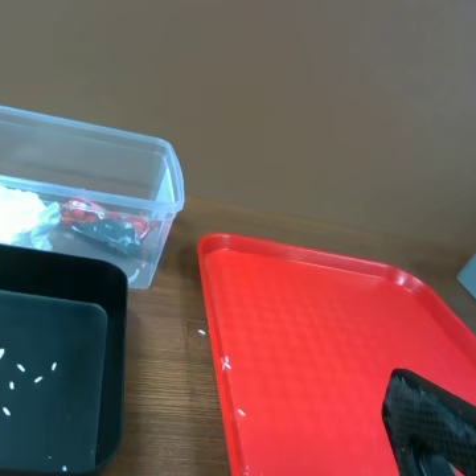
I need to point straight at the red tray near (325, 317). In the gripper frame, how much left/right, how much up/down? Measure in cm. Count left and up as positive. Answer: [-15.0, -19.4]
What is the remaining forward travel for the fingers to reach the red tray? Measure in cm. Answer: 29.0
